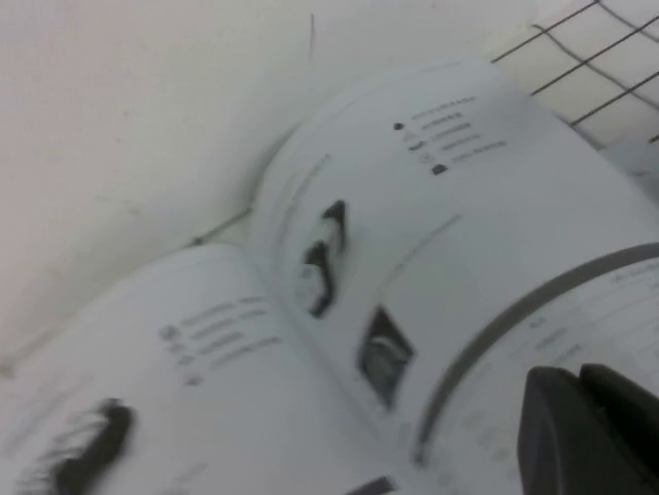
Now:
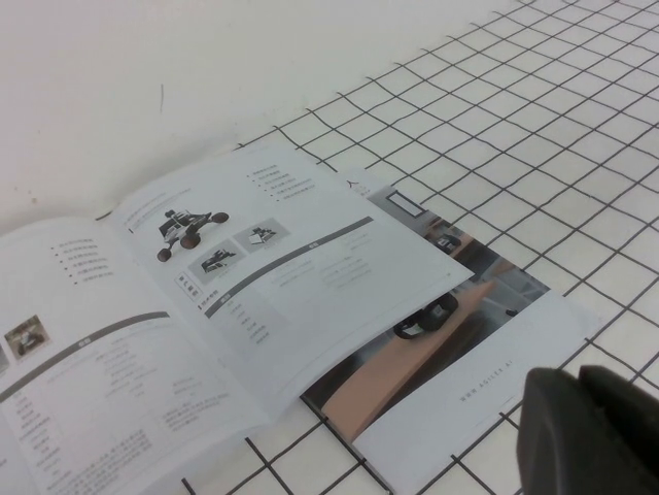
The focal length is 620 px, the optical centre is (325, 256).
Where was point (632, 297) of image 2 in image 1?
out of view
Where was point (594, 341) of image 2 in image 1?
out of view
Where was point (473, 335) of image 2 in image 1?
out of view
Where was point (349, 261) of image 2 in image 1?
out of view
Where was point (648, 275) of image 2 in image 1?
out of view
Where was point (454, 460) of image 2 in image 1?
out of view
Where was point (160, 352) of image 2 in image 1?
out of view
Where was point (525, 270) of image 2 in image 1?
out of view
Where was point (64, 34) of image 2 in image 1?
out of view
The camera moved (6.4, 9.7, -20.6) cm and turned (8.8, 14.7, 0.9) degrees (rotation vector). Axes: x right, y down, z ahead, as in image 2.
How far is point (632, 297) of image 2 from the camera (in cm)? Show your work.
Same point in image 1: out of view, so can't triangulate
Depth ≈ 49.7 cm
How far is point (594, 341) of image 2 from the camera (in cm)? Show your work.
Same point in image 1: out of view, so can't triangulate
Depth ≈ 46.8 cm
